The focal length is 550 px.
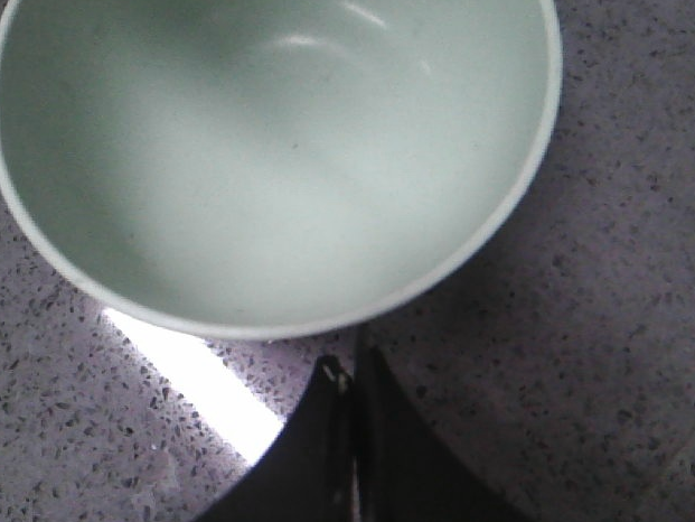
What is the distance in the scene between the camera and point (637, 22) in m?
0.179

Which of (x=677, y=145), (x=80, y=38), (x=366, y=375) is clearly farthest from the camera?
(x=677, y=145)

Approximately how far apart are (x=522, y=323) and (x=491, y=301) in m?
0.010

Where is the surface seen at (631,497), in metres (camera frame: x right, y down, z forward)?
(0.073, 0.061, 0.144)

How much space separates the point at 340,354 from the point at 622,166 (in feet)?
0.336

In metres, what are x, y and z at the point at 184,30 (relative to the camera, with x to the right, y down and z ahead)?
(-0.050, -0.070, 0.166)

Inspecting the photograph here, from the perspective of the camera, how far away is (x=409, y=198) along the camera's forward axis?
16.3 cm

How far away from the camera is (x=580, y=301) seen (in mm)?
158

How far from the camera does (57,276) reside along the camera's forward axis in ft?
0.562

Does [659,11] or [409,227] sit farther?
[659,11]

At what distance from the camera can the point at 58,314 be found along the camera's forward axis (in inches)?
6.62

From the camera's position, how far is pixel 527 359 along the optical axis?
6.09 inches

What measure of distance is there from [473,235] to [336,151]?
0.076 meters

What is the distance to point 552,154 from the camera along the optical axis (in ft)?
0.556

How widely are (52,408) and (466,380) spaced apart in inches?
4.68

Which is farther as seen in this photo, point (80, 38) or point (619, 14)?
point (619, 14)

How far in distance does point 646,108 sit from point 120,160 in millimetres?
160

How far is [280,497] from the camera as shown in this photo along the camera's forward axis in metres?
0.068

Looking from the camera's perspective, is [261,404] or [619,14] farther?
[619,14]

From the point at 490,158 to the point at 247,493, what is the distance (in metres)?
0.099

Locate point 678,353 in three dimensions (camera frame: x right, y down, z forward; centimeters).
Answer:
(9.1, 2.5, 15.2)

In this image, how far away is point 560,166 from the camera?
168 mm

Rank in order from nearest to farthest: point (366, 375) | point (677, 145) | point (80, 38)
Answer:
point (366, 375) < point (80, 38) < point (677, 145)
